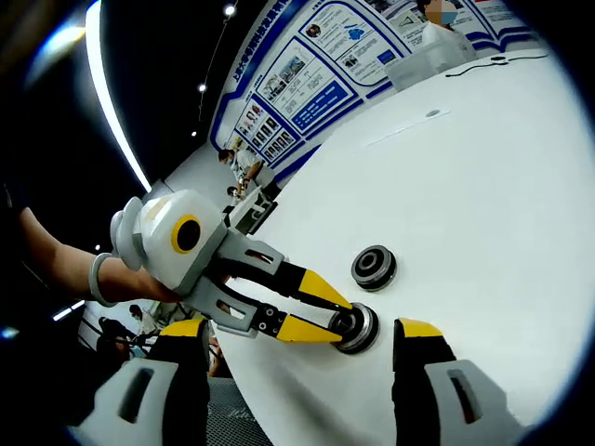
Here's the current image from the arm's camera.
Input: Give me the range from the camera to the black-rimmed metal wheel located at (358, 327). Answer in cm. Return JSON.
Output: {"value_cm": 13}
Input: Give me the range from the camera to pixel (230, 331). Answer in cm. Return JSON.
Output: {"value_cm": 13}
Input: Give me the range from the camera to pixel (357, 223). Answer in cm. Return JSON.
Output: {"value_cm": 26}
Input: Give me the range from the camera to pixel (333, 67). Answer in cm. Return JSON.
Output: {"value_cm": 157}
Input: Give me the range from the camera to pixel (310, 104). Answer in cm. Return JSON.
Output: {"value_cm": 213}
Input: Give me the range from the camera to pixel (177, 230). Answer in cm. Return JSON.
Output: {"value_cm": 11}
